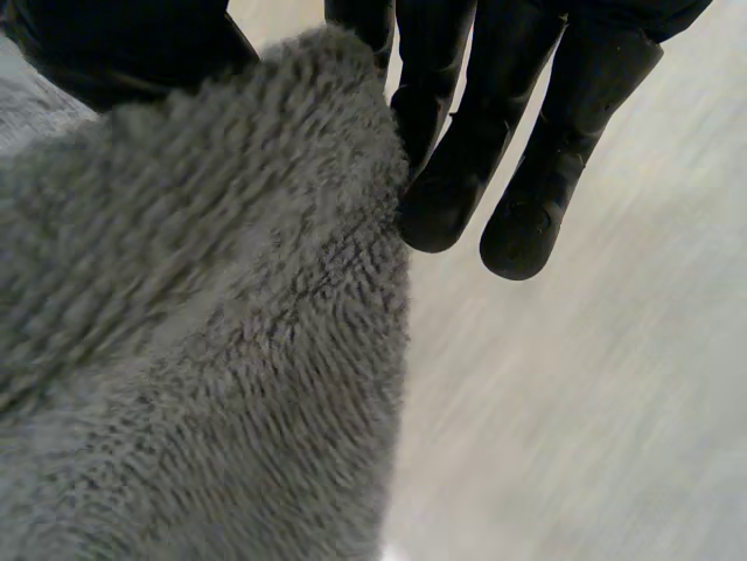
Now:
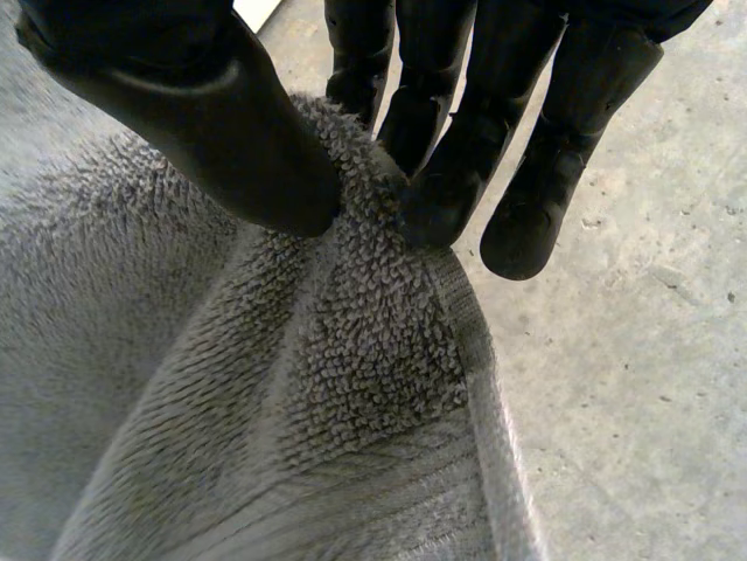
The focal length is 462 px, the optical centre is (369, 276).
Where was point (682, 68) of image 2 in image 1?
out of view
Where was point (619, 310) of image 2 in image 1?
[644, 238]
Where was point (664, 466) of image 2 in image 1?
[729, 403]
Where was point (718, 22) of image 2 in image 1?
out of view
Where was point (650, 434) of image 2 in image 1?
[706, 369]
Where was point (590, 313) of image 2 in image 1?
[612, 247]
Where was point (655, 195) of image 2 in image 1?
[660, 112]
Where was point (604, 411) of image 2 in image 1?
[648, 353]
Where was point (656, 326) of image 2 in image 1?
[688, 249]
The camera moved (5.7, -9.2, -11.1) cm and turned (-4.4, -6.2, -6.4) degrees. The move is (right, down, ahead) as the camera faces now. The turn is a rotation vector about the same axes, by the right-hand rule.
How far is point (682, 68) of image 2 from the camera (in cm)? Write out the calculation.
In image 1: out of view, so can't triangulate
Estimated depth ≈ 63.4 cm
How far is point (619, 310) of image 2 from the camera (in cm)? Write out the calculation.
In image 1: (644, 238)
Lens distortion: small
Corrected for the turn = (644, 238) rotated by (4.4, 6.2, 6.4) degrees = (724, 234)
Shift in x = 724 - 619 = 105 px
Pixels from centre = 724 - 369 = 355 px
Depth = (focal length × move right - pixels from centre × move ahead) / shift = (462 × 5.7 - 355 × (-11.1)) / 105 = (2633.4 - (-3940.5)) / 105 = 6573.9 / 105 = 62.6 cm
